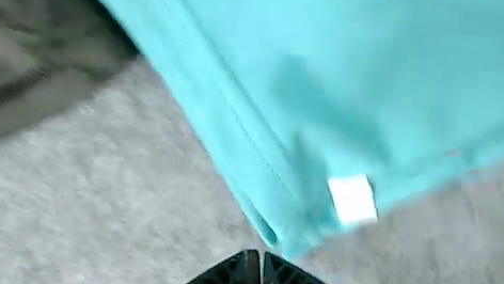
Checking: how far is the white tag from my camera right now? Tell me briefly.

The depth is 0.187m.

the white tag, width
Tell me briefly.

Close to 0.015m.

